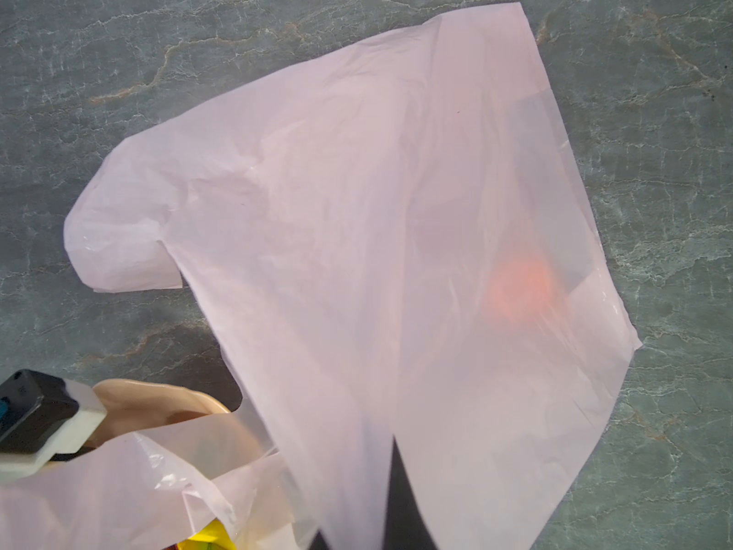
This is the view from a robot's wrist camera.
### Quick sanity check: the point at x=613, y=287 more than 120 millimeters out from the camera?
Yes.

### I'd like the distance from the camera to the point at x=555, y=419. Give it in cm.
Around 27.3 centimeters.

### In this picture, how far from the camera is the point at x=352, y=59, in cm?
Around 28.7 centimeters.

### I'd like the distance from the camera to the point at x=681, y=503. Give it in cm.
Around 27.0 centimeters.

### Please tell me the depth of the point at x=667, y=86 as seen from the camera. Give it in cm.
Around 28.4 centimeters.

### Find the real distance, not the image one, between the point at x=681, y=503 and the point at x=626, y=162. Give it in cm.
Around 28.6 centimeters.

